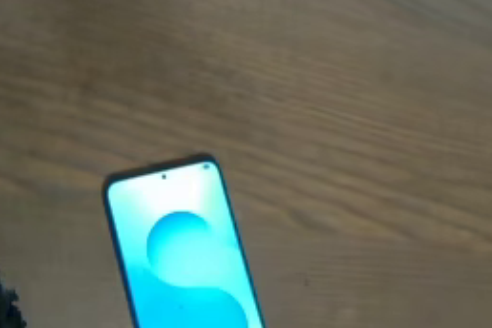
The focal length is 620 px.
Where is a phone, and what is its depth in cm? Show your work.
Location: (199, 323)
Opposite edges: (132, 313), (251, 283)
Size in pixels = √((251 - 132)² + (313 - 283)²) = 123 px
True size ≈ 7.3 cm
Depth = focal length · true size / size in pixels = 620 · 7.3 / 123 = 36.8 cm
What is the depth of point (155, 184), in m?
0.383
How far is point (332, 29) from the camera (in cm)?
50.3
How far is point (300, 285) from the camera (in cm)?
41.5
